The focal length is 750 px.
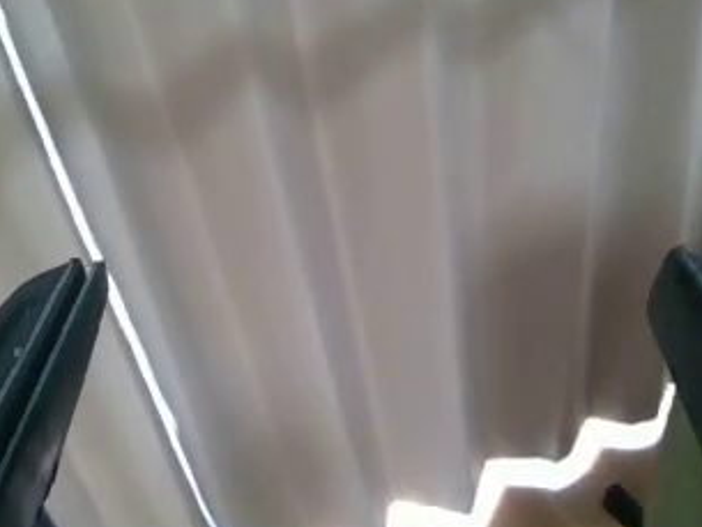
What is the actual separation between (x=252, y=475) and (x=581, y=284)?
1.691 feet

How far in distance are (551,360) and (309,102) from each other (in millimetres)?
587

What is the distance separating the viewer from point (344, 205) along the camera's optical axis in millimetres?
796

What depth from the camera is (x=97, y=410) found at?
79.7cm

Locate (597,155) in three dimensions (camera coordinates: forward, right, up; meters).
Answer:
(0.914, 0.294, 0.129)

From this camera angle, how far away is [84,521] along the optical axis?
90.4 cm

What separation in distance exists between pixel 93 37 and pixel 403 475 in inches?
30.13

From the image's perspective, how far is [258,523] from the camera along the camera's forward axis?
101.2cm

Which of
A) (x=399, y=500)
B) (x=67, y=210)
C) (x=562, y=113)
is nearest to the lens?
(x=67, y=210)

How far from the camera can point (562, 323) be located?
3.488 ft

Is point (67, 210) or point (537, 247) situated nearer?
point (67, 210)

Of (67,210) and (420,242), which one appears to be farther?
(420,242)

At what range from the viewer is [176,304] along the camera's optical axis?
76.7cm

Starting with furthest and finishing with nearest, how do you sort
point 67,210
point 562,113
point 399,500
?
point 399,500 > point 562,113 > point 67,210

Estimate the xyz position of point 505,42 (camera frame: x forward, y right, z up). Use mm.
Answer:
(781, 156, 224)

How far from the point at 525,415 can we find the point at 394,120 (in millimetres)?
587

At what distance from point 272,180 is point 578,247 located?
0.462 metres

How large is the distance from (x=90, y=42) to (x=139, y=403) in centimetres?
37.9

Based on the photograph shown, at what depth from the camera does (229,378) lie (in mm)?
872

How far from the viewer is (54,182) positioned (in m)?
0.635

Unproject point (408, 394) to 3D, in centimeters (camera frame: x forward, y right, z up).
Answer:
(100.1, 7.7, -17.8)

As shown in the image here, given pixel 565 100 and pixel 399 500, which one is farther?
pixel 399 500

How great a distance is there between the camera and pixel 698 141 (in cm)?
95.2
